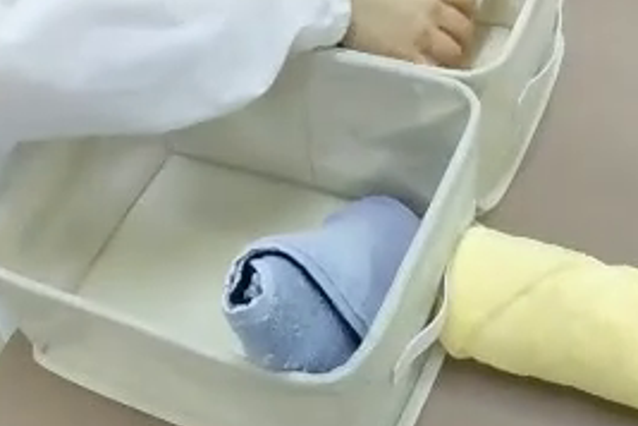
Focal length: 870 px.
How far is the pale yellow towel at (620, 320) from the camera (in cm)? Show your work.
Real size ≈ 8.0 cm
Opposite edges: (601, 396), (634, 268)
Size in the image = √((634 − 601)² + (396 − 268)²) = 132 px
Depth = focal length × real size ÷ size in the image = 870 × 8.0 ÷ 132 = 52.7 cm
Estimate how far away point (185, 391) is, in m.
0.503
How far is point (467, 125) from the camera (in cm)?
52.8
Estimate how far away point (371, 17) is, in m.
0.545
